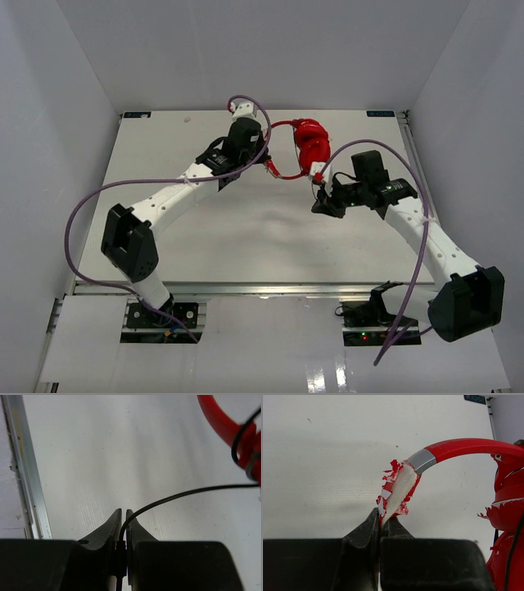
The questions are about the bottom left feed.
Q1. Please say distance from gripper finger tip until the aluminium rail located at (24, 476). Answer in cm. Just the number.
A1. 26.6

